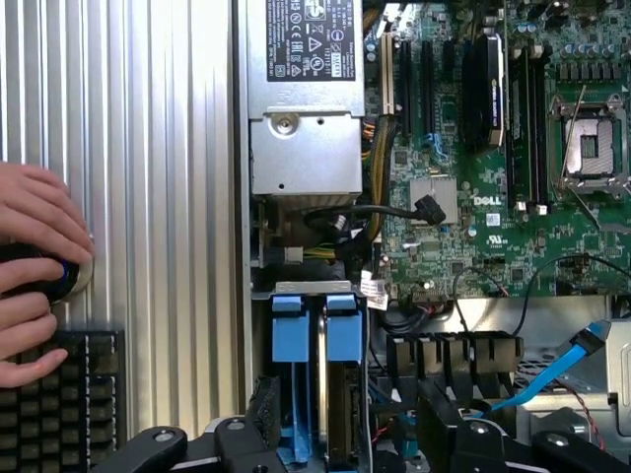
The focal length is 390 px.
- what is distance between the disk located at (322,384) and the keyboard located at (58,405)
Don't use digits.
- twenty-seven centimetres
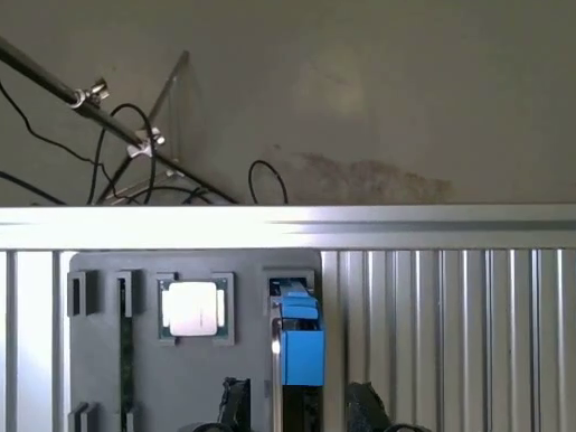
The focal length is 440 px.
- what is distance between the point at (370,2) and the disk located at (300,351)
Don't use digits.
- one hundred twenty-five centimetres
